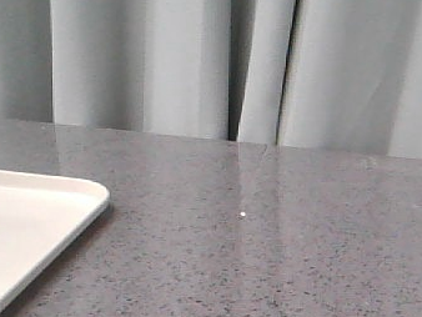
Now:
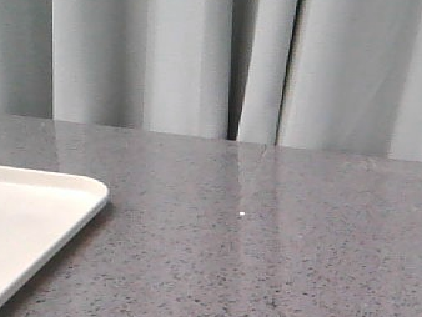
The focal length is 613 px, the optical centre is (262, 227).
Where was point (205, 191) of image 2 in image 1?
[205, 192]
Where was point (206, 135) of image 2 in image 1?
[206, 136]
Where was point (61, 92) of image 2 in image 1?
[61, 96]
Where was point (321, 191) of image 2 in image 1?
[322, 190]
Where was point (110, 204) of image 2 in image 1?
[111, 206]
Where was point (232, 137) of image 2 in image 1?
[233, 138]
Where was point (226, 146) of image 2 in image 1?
[227, 147]
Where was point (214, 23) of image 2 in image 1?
[212, 23]
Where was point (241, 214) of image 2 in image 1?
[242, 214]
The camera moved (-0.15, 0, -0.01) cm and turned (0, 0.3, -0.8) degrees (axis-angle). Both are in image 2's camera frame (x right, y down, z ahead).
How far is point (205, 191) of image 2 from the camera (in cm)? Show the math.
Same point in image 1: (205, 192)
Lens distortion: small
With the camera's turn undone = (205, 192) rotated by (0, -0.3, 0.8) degrees = (202, 191)
Shift in x = 202 - 205 = -3 px, too small to triangulate
Estimated depth: about 49.1 cm
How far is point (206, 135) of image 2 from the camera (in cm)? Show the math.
Same point in image 1: (206, 136)
Lens distortion: small
With the camera's turn undone = (206, 136) rotated by (0, -0.3, 0.8) degrees = (204, 135)
Shift in x = 204 - 206 = -2 px, too small to triangulate
Estimated depth: about 64.2 cm
